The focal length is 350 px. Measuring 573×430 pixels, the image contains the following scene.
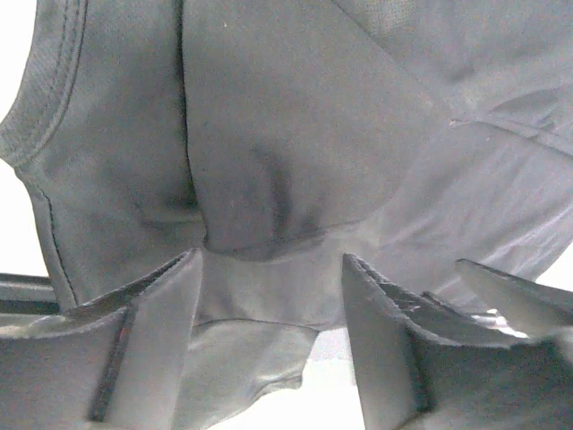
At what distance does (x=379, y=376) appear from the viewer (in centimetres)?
8.9

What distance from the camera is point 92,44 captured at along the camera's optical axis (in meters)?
0.129

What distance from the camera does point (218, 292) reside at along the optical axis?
227 mm

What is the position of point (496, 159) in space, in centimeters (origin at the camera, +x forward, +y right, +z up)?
(28.1, 17.1, 4.7)

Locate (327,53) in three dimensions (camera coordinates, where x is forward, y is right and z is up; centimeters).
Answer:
(17.0, 2.1, 8.0)

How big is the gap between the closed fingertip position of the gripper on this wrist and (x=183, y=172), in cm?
6.4

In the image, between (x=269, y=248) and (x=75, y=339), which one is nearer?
(x=75, y=339)

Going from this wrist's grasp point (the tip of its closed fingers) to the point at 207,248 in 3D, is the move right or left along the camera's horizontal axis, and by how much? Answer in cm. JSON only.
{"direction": "left", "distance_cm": 4.0}

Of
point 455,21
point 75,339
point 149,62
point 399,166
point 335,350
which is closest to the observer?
point 75,339

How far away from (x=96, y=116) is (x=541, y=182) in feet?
1.239

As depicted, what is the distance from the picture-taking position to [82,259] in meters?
0.173

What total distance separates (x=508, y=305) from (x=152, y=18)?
0.235 metres

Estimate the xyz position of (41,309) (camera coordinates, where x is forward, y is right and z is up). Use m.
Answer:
(0.177, -0.124, -0.047)

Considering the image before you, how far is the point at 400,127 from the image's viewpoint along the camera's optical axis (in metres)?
0.218

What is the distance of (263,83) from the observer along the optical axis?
0.166 meters

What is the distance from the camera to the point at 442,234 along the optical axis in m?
0.310

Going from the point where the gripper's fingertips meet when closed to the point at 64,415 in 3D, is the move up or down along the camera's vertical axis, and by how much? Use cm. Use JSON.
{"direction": "down", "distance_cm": 1.8}

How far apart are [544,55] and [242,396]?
1.122ft

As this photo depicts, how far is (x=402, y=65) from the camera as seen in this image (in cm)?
19.3

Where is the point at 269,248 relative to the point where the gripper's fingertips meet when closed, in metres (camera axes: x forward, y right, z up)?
(0.078, -0.004, -0.003)

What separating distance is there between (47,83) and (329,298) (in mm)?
233

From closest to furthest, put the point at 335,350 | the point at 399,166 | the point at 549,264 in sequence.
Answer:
the point at 399,166 → the point at 335,350 → the point at 549,264

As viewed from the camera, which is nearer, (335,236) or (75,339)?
(75,339)

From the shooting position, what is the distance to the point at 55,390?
0.059m

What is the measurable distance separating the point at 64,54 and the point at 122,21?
0.080 ft

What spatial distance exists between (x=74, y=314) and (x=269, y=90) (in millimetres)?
128

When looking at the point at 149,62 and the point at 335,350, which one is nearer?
the point at 149,62
